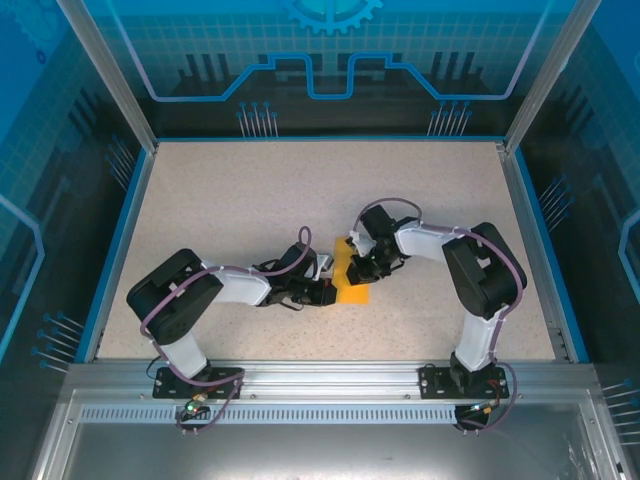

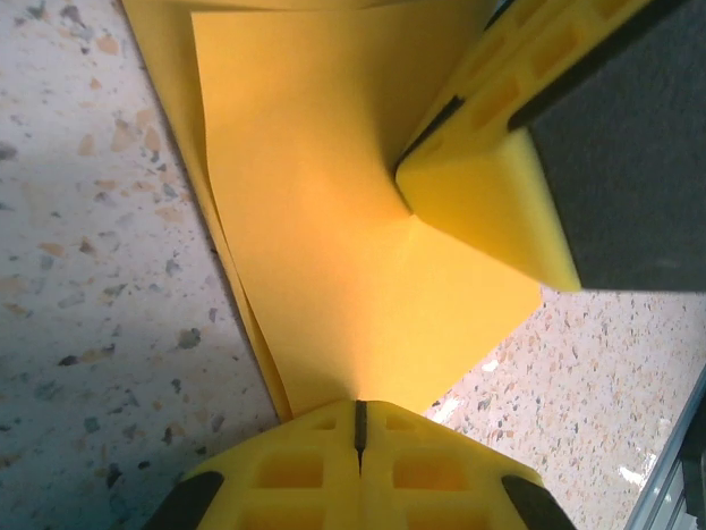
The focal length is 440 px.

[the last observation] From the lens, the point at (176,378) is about 3 inches away.
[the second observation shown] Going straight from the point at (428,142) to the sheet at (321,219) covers 1 inch.
